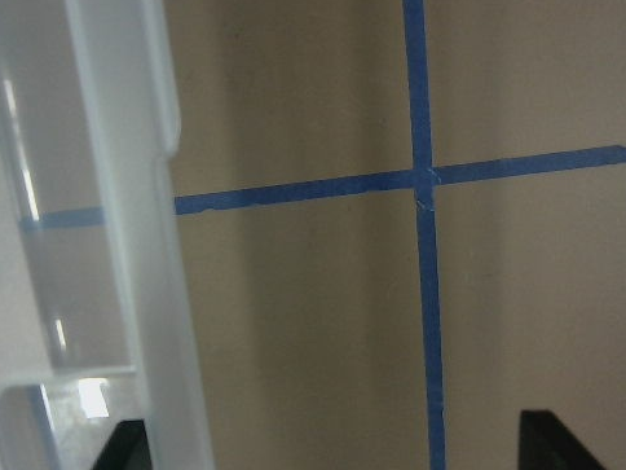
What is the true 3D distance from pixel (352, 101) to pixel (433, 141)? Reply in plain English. It's about 4.8 cm.
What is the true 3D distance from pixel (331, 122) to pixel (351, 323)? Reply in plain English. It's about 11.6 cm.
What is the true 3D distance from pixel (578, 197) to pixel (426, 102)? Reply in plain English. It's about 9.9 cm.
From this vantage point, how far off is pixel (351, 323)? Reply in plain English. About 34.9 cm from the camera.
